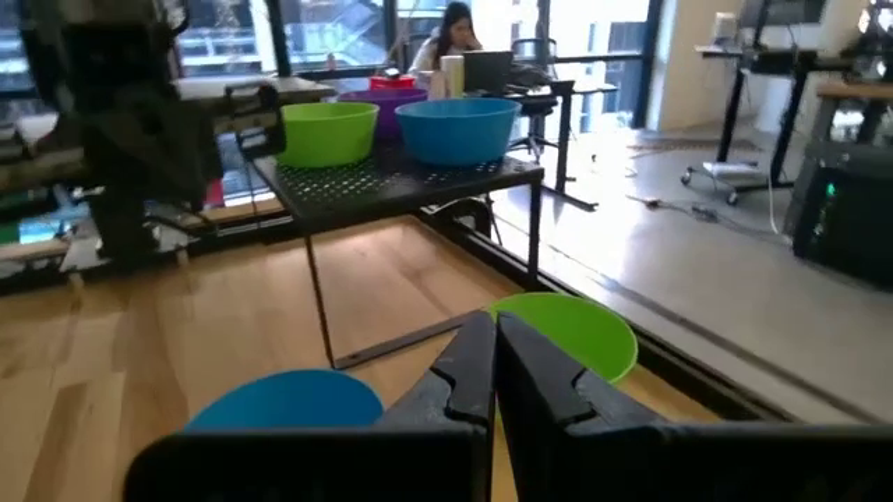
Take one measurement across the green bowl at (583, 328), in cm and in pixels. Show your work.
Actual span ≈ 10.7 cm
Edges: (519, 294), (635, 361)
Span in the image = √((635 − 519)² + (361 − 294)²) = 134 px
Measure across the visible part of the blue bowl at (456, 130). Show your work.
Actual span ≈ 10.0 cm
Edges: (403, 135), (510, 130)
Span in the image = √((510 − 403)² + (135 − 130)²) = 107 px
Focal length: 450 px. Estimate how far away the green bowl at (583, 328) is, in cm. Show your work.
Distance = focal length × actual span / span in the image = 450 × 10.7 / 134 = 35.9 cm
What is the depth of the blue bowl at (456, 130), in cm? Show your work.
Distance = focal length × actual span / span in the image = 450 × 10.0 / 107 = 42.1 cm
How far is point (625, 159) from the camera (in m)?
4.394
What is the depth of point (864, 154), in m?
2.184
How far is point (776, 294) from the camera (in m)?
2.155
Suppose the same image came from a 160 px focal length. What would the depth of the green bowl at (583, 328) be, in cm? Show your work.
Distance = focal length × actual span / span in the image = 160 × 10.7 / 134 = 12.8 cm
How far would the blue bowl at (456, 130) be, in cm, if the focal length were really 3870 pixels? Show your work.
Distance = focal length × actual span / span in the image = 3870 × 10.0 / 107 = 361.7 cm
